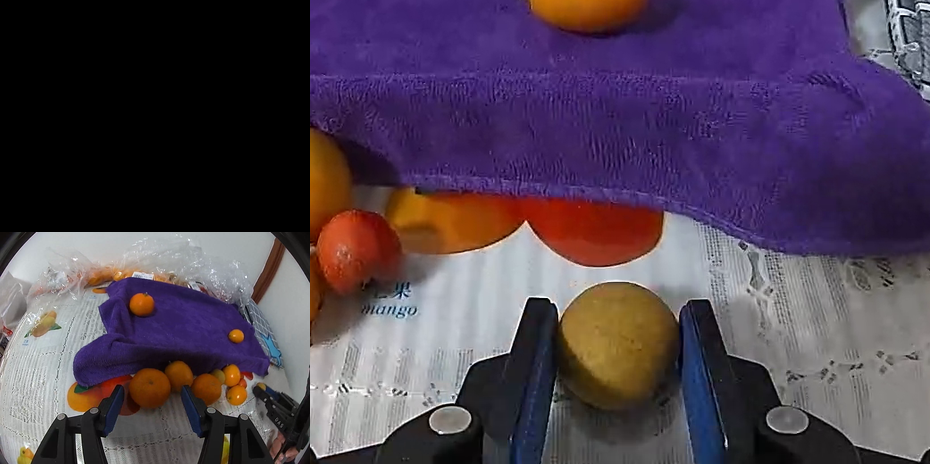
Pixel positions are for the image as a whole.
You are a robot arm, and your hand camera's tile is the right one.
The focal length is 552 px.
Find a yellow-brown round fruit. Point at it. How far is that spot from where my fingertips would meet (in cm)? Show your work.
Where the fingertips would meet: pixel (623, 329), depth ≈ 12.9 cm
Yellow-brown round fruit: pixel (619, 344), depth ≈ 10.4 cm
Forward = object depth − fingertip depth = 10.4 − 12.9 = -2.5 cm
Right of the fingertips ≈ -0.1 cm
Down from the fingertips ≈ -0.4 cm
Distance = √(forward² + right² + down²) = √((-2.5)² + (-0.1)² + (-0.4)²) = 2.5 cm
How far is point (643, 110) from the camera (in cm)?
13.1
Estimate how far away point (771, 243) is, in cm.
13.6
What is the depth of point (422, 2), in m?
0.222
